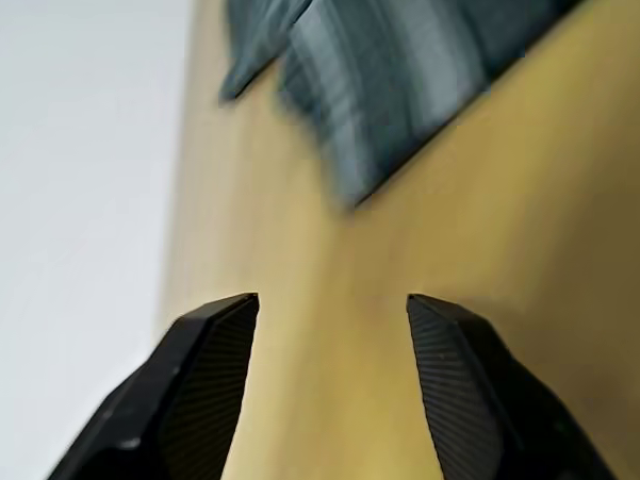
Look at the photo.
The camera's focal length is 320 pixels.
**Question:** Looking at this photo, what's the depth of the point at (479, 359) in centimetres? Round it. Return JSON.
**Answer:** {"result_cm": 6}

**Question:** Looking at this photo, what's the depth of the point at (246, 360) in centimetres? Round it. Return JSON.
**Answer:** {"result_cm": 9}

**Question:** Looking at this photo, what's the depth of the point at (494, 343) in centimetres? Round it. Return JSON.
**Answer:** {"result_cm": 6}

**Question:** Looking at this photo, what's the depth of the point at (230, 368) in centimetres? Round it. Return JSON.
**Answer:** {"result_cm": 8}

